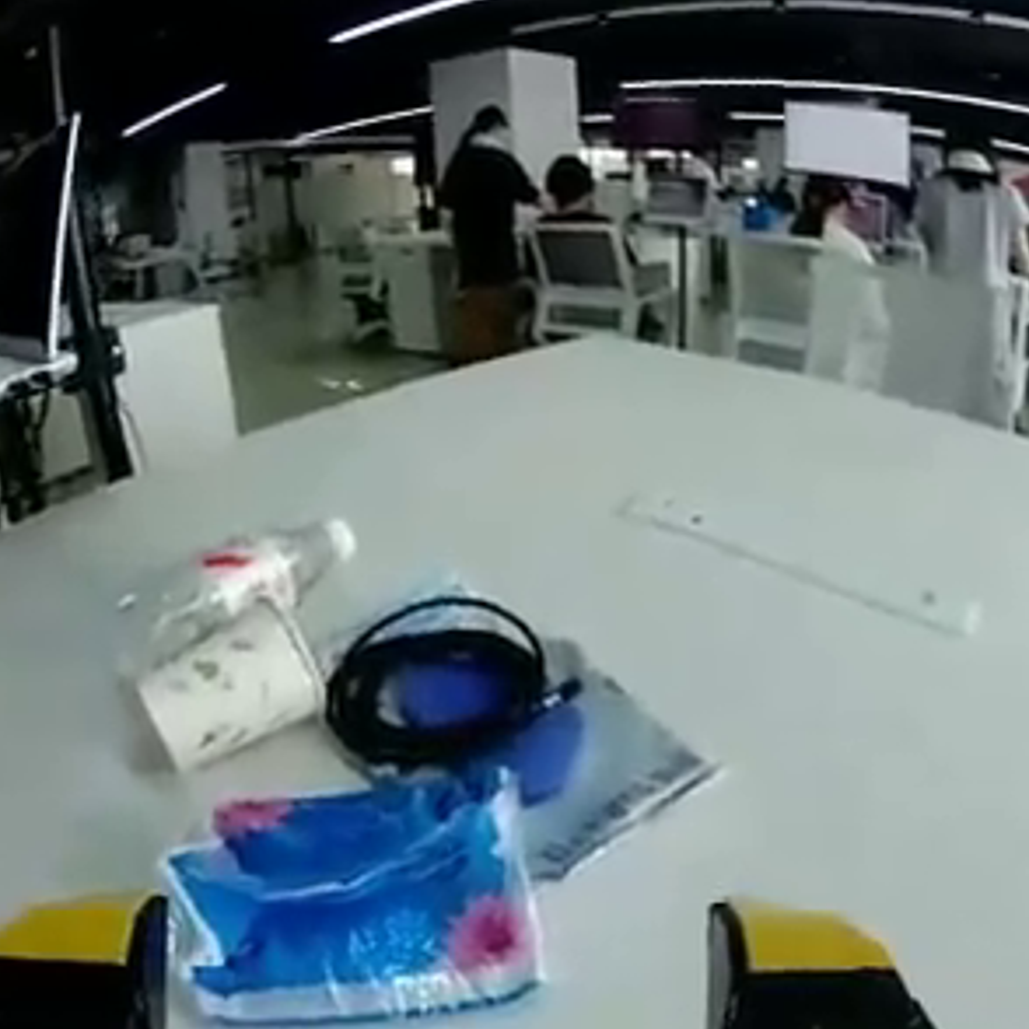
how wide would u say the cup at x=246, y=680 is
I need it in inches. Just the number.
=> 2.2
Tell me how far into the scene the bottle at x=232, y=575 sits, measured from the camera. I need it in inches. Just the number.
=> 17.1
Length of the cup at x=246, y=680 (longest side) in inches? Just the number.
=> 3.2
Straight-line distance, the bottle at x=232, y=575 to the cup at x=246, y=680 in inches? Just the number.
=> 4.3
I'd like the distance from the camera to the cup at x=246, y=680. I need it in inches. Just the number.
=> 13.5
